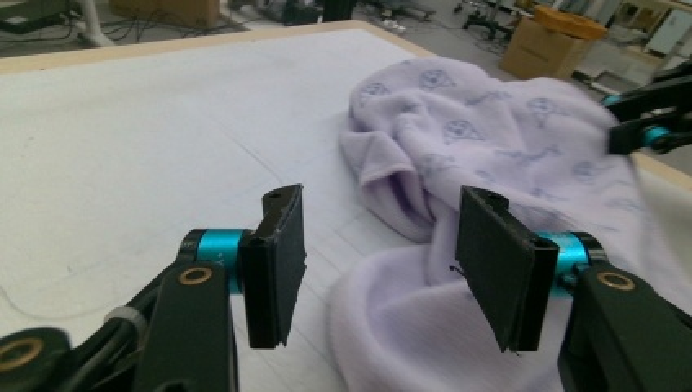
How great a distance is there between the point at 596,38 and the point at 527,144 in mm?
2767

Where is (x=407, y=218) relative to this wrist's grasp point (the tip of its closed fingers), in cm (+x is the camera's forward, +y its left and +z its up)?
(10.8, -2.8, -0.6)

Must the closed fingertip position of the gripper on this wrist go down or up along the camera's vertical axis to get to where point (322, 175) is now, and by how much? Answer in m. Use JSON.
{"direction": "up", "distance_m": 0.022}

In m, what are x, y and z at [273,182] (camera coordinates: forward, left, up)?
(0.236, 0.048, 0.009)

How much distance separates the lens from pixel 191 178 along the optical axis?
222 mm

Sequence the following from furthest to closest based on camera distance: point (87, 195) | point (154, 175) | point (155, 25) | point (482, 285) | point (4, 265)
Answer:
point (155, 25) → point (154, 175) → point (87, 195) → point (4, 265) → point (482, 285)

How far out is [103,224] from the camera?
0.602ft

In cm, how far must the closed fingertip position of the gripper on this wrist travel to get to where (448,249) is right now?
9.7

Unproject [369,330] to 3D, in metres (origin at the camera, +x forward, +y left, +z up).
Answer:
(0.155, -0.010, -0.059)

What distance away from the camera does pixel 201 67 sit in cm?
33.3

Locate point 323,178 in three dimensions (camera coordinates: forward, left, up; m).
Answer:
(0.249, 0.016, 0.012)

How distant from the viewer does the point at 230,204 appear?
0.212 meters

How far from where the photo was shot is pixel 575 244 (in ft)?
0.259

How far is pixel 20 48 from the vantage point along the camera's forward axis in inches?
58.77

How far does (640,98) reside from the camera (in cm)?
27.4

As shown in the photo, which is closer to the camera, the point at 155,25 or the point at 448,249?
the point at 448,249

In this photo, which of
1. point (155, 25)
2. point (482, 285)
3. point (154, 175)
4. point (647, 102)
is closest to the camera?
point (482, 285)

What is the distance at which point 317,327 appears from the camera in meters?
0.166

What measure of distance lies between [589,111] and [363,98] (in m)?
0.170

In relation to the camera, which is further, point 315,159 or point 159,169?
point 315,159

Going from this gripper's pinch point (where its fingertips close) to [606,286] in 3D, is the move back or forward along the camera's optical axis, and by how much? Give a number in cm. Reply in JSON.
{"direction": "back", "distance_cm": 4.8}

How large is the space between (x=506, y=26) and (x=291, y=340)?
3818 millimetres

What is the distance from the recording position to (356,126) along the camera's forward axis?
11.13 inches

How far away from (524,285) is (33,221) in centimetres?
22.0

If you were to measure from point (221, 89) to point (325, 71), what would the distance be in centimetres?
12.3

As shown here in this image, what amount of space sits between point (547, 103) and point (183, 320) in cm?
28.8

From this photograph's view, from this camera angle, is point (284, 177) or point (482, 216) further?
point (284, 177)
